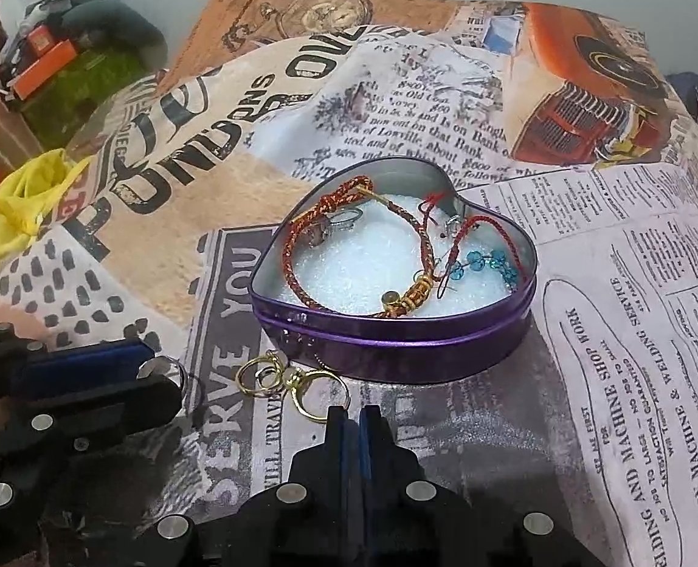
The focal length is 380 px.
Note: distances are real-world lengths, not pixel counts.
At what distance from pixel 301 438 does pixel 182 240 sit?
4.76 inches

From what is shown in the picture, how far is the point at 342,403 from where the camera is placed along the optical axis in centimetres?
12.6

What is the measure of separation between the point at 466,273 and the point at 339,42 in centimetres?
25.4

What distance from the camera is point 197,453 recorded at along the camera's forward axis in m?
0.116

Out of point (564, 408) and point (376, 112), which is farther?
point (376, 112)

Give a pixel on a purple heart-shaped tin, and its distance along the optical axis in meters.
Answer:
(394, 344), 0.115 meters

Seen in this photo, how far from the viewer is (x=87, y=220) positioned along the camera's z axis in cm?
16.4

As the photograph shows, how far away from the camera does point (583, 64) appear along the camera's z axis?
1.226ft

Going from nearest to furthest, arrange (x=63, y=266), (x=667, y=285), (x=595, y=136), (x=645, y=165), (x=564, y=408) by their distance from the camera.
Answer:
(x=564, y=408), (x=667, y=285), (x=63, y=266), (x=645, y=165), (x=595, y=136)

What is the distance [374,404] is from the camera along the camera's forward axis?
0.404 feet

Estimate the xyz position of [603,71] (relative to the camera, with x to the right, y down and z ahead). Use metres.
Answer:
(0.339, -0.299, 0.361)

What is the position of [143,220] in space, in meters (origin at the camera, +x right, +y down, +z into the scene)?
(-0.108, -0.036, 0.177)

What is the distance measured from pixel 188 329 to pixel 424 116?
182 millimetres

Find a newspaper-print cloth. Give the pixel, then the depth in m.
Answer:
(662,320), 0.120 m

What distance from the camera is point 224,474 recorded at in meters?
0.111

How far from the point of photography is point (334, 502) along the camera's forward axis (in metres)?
0.074

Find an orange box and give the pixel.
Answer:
[48,62]

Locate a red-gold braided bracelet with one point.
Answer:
[334,247]

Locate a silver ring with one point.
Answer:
(179,378)

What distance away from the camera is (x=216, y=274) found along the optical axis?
0.577 feet

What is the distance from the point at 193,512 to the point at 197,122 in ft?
0.913

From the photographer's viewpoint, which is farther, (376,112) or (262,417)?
(376,112)
